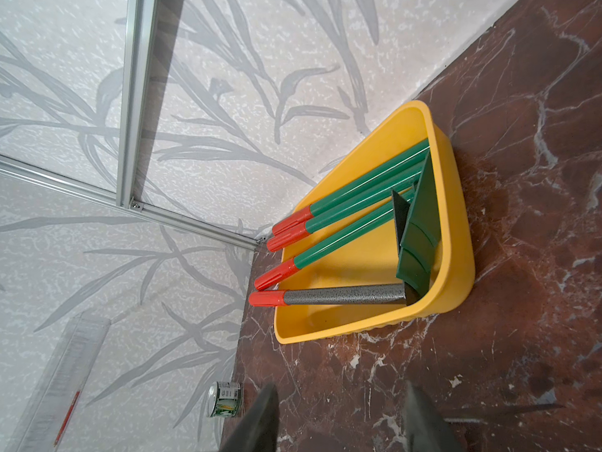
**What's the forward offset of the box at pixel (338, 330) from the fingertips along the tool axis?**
around 18.7 cm

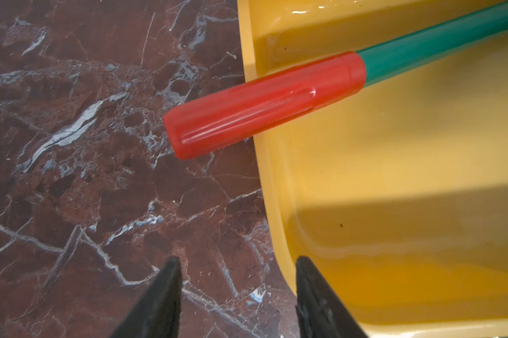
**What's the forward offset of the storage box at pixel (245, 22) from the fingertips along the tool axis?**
around 10.7 cm

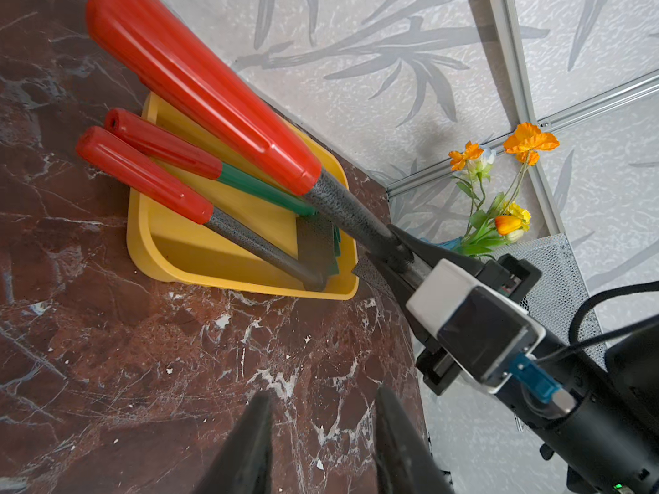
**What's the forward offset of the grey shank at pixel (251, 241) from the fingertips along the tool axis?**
around 24.6 cm

